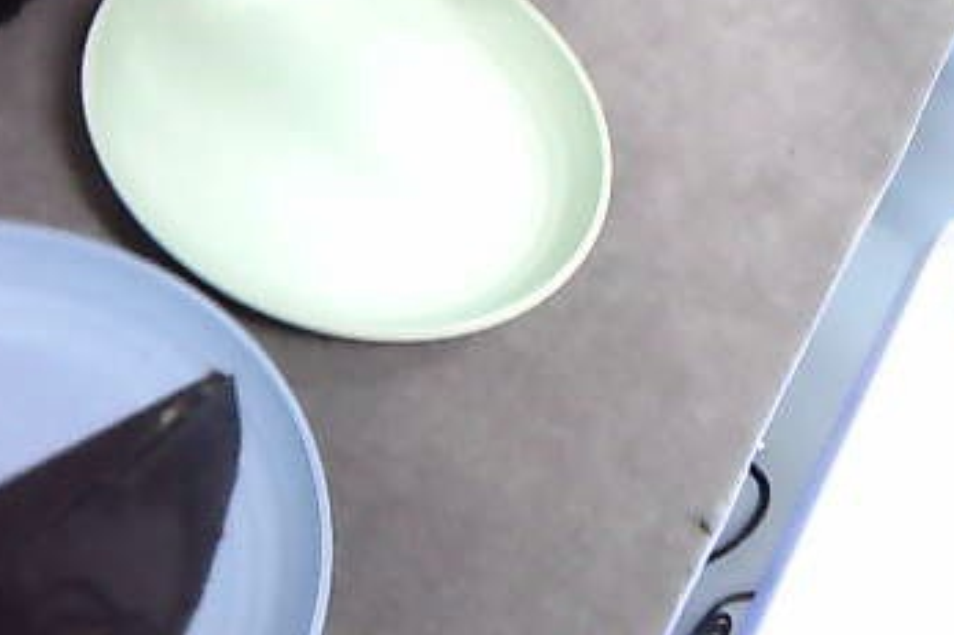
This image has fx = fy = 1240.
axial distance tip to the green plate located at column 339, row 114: 36 centimetres
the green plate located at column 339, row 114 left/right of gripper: left
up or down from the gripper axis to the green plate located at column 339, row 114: down
